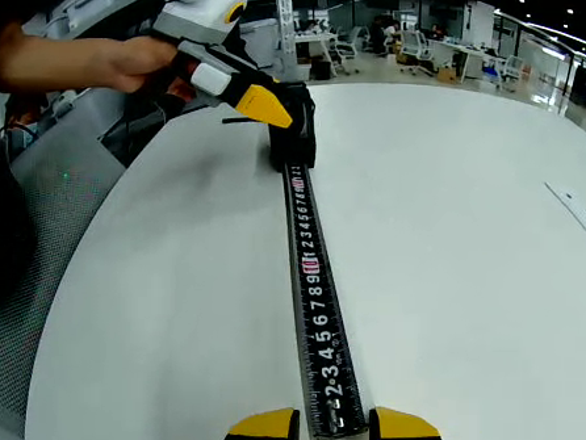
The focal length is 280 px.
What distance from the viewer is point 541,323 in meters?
0.118

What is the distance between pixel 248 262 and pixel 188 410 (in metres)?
0.109

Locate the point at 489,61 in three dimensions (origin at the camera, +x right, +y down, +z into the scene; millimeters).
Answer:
(2999, -2876, 3210)

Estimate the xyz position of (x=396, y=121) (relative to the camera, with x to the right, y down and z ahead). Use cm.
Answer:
(14.4, -15.1, 37.3)

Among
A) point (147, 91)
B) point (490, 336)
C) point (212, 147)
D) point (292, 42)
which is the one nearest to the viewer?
point (490, 336)

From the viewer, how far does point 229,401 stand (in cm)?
12.2

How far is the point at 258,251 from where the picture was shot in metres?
0.203

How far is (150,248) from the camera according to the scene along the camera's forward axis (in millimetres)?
228

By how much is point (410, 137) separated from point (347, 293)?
252mm

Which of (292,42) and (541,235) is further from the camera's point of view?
(292,42)

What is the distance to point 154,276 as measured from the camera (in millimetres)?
202

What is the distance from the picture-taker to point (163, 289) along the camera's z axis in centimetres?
18.9

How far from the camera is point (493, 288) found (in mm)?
146

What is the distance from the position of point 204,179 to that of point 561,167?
494mm

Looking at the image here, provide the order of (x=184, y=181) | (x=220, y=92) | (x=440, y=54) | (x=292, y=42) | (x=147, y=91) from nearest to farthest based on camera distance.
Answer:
(x=220, y=92)
(x=147, y=91)
(x=184, y=181)
(x=292, y=42)
(x=440, y=54)

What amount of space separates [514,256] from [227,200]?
0.254 m

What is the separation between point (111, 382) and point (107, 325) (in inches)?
1.96

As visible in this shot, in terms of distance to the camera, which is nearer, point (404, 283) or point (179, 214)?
point (404, 283)

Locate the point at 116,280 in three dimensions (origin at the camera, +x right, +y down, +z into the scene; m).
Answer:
(-0.158, 0.044, 0.207)

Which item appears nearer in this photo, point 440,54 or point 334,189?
point 334,189

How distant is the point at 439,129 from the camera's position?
0.346 m

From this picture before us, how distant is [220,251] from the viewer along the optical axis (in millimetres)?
209

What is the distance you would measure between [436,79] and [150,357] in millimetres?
4693
